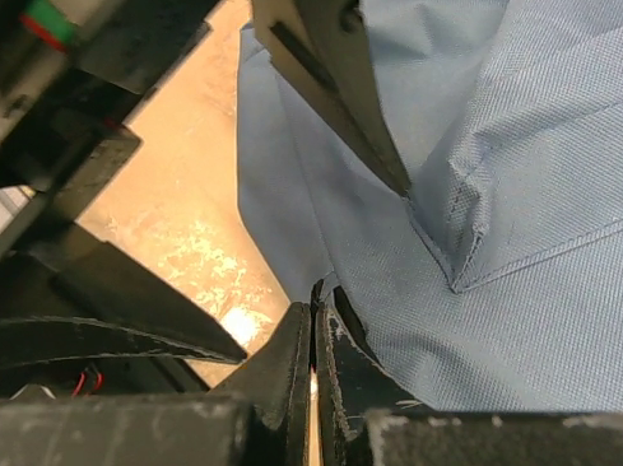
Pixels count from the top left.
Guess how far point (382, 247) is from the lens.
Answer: 20.1 centimetres.
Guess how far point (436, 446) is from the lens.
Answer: 3.1 centimetres.
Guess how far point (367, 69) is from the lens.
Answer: 14.0 centimetres.
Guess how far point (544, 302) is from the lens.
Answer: 17.5 centimetres.
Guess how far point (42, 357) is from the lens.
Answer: 13.3 centimetres.
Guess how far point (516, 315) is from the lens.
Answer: 17.6 centimetres.
